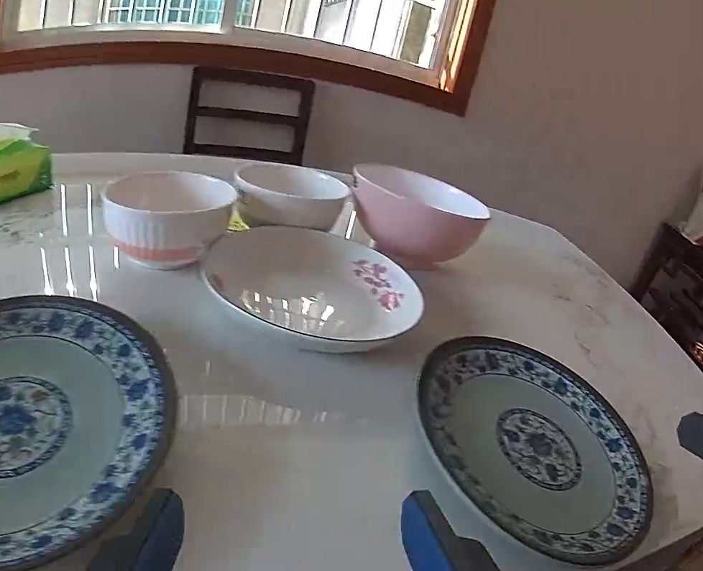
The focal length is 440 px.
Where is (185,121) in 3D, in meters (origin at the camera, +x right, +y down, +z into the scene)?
(-0.444, -0.487, 1.134)

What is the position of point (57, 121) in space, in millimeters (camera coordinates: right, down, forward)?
(-792, -520, 995)

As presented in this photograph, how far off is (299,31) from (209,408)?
1405 millimetres

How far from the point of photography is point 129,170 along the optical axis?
57.1cm

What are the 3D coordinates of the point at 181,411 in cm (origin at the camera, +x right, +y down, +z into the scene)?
(-9.4, 6.8, 22.3)

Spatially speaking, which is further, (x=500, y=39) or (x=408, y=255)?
(x=500, y=39)

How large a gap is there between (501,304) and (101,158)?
24.23 inches

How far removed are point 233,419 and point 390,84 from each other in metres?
1.261

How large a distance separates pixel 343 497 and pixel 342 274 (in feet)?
0.751

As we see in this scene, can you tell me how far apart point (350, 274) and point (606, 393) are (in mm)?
277

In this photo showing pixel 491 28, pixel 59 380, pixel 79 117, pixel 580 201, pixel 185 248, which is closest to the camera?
pixel 59 380

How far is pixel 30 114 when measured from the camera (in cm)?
95.0

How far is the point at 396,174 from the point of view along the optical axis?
0.519 meters

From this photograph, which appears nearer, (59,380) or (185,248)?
(59,380)

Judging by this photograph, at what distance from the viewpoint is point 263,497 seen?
0.191m

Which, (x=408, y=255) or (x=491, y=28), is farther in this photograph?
(x=491, y=28)

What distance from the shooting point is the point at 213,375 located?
25.5cm

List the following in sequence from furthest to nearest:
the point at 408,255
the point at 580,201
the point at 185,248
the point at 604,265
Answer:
the point at 604,265, the point at 580,201, the point at 408,255, the point at 185,248

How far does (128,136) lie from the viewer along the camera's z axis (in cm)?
109.7

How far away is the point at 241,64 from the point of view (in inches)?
43.52

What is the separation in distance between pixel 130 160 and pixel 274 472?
0.589m

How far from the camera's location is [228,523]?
17.3 cm

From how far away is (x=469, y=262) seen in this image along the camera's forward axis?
54.9cm
